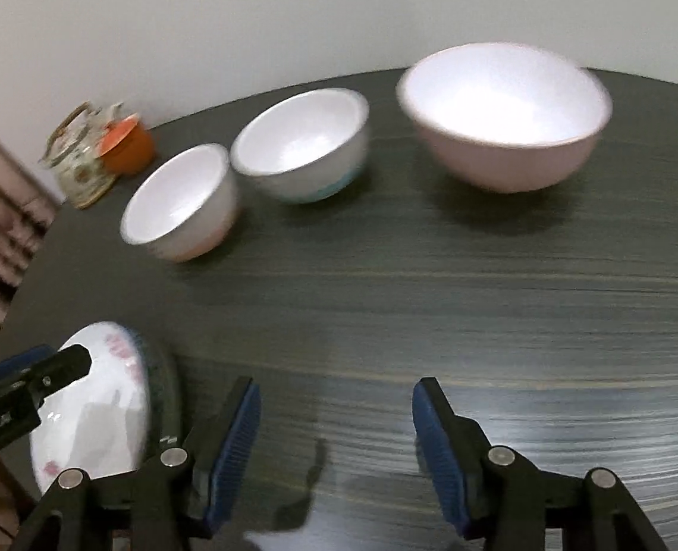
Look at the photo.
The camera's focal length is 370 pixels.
Q1. How far is the point at (638, 244) from where the picture was taken (inches)? Roughly is fine. Digits only.
A1. 8

Q2. Quick one: depth of the point at (174, 203) (inches)? Roughly is fine. Digits only.
A2. 13

Q3. Check which of the point at (447, 138) and the point at (145, 150) is farther from the camera.
A3. point at (145, 150)

Q4. What distance separates the point at (530, 413) from the camera (inches)? Roughly is fine. Digits only.
A4. 7

Q5. How distant is the point at (447, 138) from the point at (77, 66) (inches)? Roughly is fine. Digits only.
A5. 25

